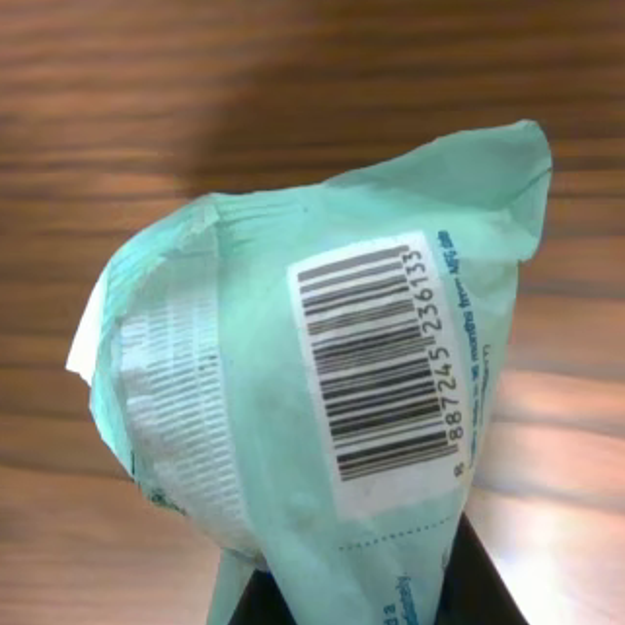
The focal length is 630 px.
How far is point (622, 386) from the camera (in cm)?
13.6
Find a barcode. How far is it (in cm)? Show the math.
Location: (374, 320)
Edge pixels: (362, 243), (402, 467)
Size in pixels = √((402 − 362)² + (467 − 243)²) = 228 px
Real size ≈ 2.5 cm
Depth = focal length × real size ÷ size in pixels = 630 × 2.5 ÷ 228 = 6.9 cm
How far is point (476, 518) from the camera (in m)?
0.14
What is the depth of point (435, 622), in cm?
6.3
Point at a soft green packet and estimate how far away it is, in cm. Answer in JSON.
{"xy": [289, 349], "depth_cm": 7.0}
